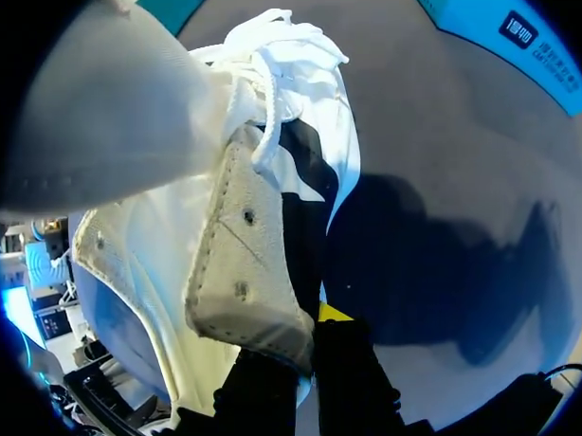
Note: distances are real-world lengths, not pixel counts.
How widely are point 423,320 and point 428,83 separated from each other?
0.660 feet

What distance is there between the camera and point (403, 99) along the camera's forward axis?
4.74 inches

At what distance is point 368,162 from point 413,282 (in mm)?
94

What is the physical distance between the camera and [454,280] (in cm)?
11.0

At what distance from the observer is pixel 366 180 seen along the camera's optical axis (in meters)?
0.130

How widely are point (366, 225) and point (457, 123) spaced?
4.77 inches

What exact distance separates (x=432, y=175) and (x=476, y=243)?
67mm

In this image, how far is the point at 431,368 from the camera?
0.355 ft

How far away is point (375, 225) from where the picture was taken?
0.420ft

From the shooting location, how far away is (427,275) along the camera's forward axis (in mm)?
117

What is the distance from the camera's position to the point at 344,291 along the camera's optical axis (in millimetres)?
134

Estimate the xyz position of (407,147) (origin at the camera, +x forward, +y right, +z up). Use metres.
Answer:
(0.121, 0.083, 0.053)

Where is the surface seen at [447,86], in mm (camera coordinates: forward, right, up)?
(107, 136, 122)

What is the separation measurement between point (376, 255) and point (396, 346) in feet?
0.271

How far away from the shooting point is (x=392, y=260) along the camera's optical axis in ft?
0.409

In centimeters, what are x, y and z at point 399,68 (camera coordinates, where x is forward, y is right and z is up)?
(11.9, 9.1, 13.4)

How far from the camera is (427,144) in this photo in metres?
0.116
